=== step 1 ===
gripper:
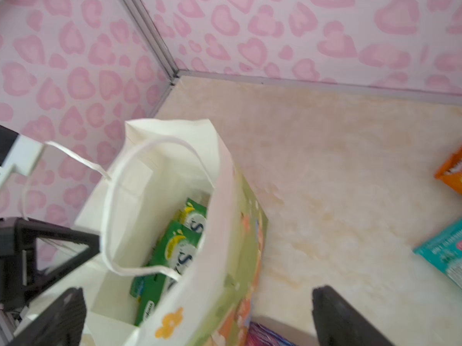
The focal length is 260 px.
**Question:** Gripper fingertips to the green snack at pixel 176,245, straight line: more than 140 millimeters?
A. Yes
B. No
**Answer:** A

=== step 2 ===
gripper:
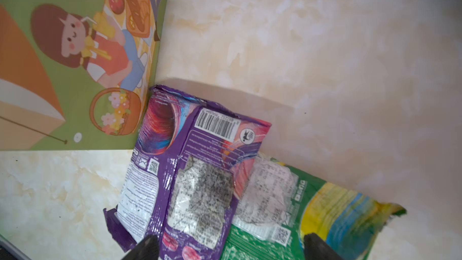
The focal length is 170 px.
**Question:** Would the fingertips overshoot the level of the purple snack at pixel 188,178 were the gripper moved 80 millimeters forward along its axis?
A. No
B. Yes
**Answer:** B

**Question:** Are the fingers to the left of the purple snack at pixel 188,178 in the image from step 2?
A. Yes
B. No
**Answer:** B

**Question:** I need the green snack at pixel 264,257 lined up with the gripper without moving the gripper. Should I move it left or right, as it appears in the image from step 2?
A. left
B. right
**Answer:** A

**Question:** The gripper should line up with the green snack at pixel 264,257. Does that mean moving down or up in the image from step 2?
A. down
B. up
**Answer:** A

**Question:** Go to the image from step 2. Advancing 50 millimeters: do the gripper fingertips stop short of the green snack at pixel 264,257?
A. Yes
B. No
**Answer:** B

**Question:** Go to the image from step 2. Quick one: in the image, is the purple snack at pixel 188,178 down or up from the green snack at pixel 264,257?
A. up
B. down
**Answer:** A

